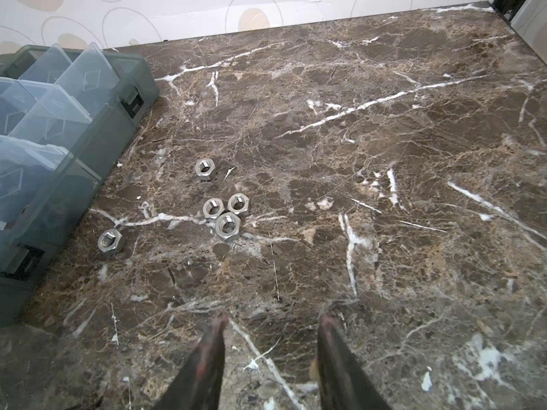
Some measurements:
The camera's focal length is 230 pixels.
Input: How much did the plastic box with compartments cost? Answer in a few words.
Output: Can't tell from the photo.
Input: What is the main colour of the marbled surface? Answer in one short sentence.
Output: The marbled surface is mainly brown.
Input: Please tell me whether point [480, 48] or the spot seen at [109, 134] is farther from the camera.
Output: point [480, 48]
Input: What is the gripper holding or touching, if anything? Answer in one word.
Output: Nothing
